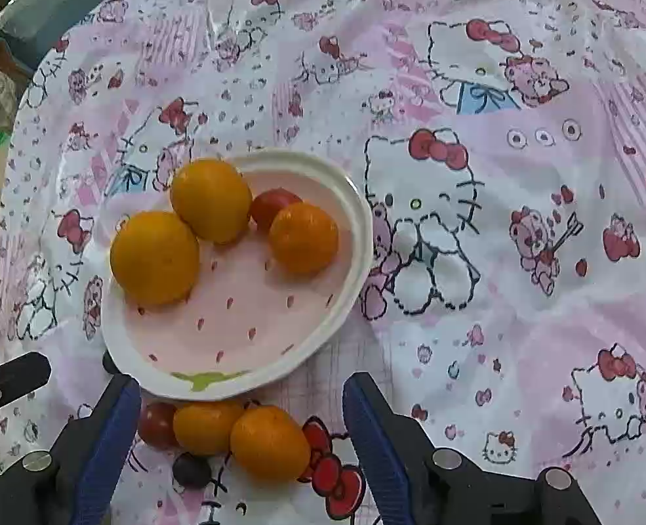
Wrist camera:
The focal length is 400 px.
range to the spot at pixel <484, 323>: 20.6 cm
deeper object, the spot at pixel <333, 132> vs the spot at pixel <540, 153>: the spot at pixel <333, 132>
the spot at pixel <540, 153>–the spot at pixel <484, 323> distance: 12.4 cm
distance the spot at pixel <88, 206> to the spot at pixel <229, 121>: 16.1 cm
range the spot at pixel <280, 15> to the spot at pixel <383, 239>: 33.2 cm
